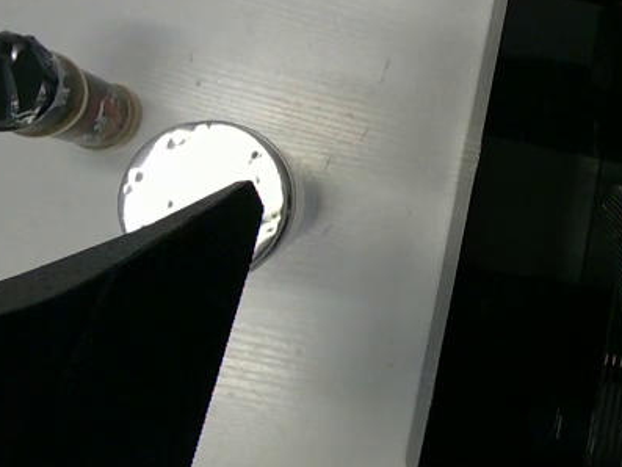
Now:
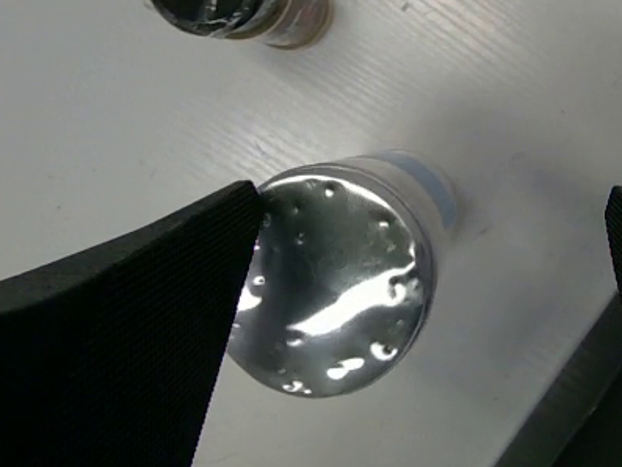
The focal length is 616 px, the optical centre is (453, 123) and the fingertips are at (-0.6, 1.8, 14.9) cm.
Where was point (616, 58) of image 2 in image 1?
[375, 61]
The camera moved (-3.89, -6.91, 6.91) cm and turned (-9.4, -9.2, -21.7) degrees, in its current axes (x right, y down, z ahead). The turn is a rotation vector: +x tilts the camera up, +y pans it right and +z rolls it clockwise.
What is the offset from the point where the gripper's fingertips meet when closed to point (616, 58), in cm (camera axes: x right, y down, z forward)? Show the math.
In image 1: (375, 61)
Lens distortion: small
Corrected for the turn = (375, 61) rotated by (9.4, 9.2, 21.7) degrees = (520, -48)
Shift in y = -48 - 58 = -106 px
Pixels from centre = -48 - 123 = -171 px
Depth = (focal length * move down - pixels from centre * move ahead) / shift = (616 * (-6.91) - (-171) * 6.91) / (-106) = (-4256.56 - (-1181.61)) / (-106) = -3074.95 / (-106) = 29.0 cm
Right of the camera = (x - centre x) * depth / focal length = (616 - 453) * 29.0 / 616 = 7.7 cm
Down from the camera = (y - centre y) * depth / focal length = (58 - 123) * 29.0 / 616 = -3.1 cm
From the fingertips = (right, down, depth) - fingertips = (7.7, -3.1, 29.0) - (-0.6, 1.8, 14.9) = (8.3, -4.9, 14.1) cm
Would closing now pinch that exact spot? no
